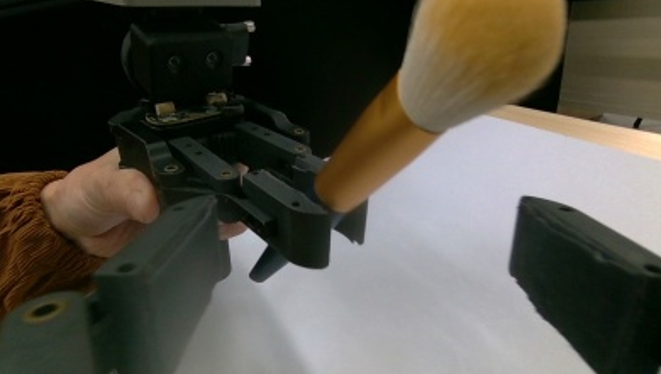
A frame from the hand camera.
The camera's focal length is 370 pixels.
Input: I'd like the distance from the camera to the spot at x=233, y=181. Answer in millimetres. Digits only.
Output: 139
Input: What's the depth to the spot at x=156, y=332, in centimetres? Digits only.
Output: 6.7
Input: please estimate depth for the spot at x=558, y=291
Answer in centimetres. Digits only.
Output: 7.7
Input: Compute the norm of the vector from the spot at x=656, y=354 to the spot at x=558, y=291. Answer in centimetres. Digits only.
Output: 1.8
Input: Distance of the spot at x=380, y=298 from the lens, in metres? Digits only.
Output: 0.275
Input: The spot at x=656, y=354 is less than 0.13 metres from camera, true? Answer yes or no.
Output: yes
